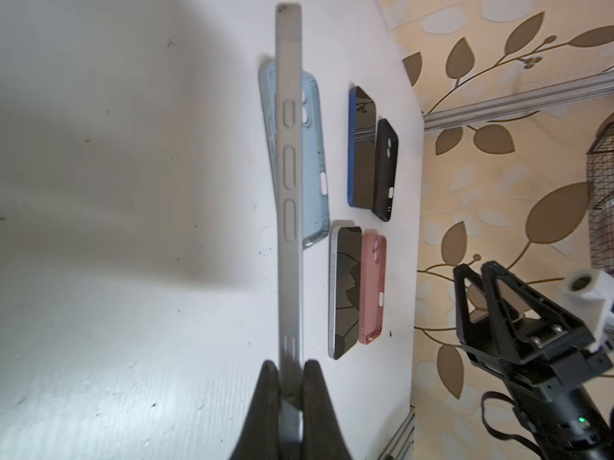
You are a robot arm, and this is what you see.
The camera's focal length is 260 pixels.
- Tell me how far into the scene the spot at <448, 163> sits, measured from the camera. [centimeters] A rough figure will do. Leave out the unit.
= 74
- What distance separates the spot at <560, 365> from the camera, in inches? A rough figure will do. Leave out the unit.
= 9
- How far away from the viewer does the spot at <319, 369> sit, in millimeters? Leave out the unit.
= 85
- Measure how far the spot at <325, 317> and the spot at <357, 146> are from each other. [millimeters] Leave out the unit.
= 205
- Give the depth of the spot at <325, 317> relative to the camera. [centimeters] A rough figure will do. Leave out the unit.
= 29
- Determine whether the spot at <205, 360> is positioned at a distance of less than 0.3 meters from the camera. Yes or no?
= yes
